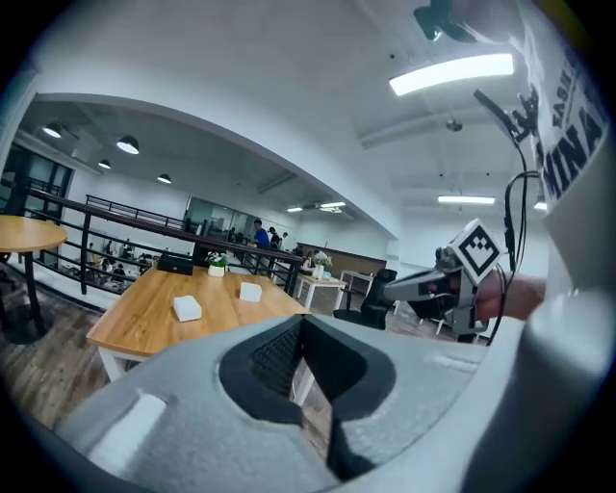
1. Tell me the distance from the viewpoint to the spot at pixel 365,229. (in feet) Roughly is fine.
approximately 17 feet
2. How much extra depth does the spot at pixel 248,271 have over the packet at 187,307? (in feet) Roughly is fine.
approximately 11 feet
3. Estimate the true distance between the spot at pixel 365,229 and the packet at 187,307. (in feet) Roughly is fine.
approximately 18 feet
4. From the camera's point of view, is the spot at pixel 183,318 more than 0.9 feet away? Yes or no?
yes
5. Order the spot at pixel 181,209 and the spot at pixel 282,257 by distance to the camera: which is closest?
the spot at pixel 282,257
